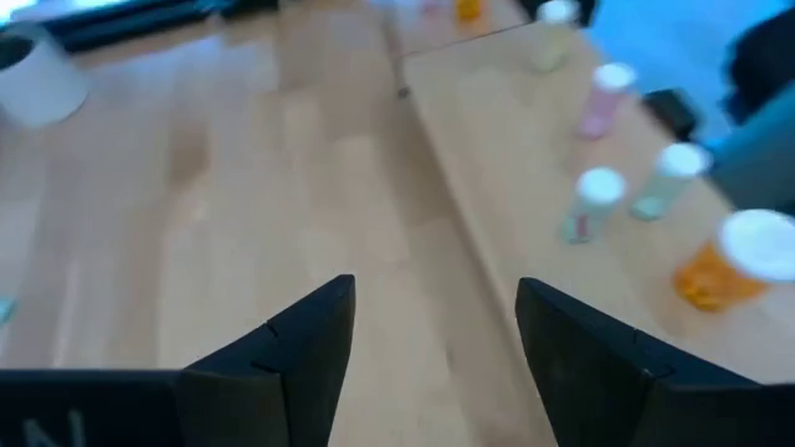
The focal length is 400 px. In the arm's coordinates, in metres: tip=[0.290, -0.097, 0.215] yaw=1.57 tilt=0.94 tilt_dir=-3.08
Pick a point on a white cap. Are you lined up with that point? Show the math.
White cap: pixel (758, 230)
Going straight down, the gripper lands at: (443, 421)
Gap right in the picture ≈ 0.185 m
Gap up in the picture ≈ 0.079 m
Picture right, in the arm's axes = (cos(yaw), sin(yaw)) = (cos(1.57), sin(1.57)) = (0.001, 1.000)
Picture up, in the arm's axes = (-sin(yaw), cos(yaw)) = (-1.000, 0.001)
Move = gap right × picture right + gap up × picture up = 0.185 × (0.001, 1.000) + 0.079 × (-1.000, 0.001) = (-0.079, 0.185) m
Goal = tip + move = (0.290, -0.097) + (-0.079, 0.185) = (0.211, 0.088) m
Length of the move = √((-0.079)² + 0.185²) = 0.201 m
Lined up (within 0.02 m)? 0.201 ≥ 0.02, so no
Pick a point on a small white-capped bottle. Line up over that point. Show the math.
Small white-capped bottle: pixel (600, 184)
Going straight down, the gripper lands at: (443, 421)
Gap right in the picture ≈ 0.110 m
Gap up in the picture ≈ 0.122 m
Picture right, in the arm's axes = (cos(yaw), sin(yaw)) = (cos(1.57), sin(1.57)) = (0.001, 1.000)
Picture up, in the arm's axes = (-sin(yaw), cos(yaw)) = (-1.000, 0.001)
Move = gap right × picture right + gap up × picture up = 0.110 × (0.001, 1.000) + 0.122 × (-1.000, 0.001) = (-0.122, 0.110) m
Goal = tip + move = (0.290, -0.097) + (-0.122, 0.110) = (0.168, 0.013) m
Length of the move = √((-0.122)² + 0.110²) = 0.164 m
Lined up before the move (within 0.02 m)? 0.164 ≥ 0.02, so no
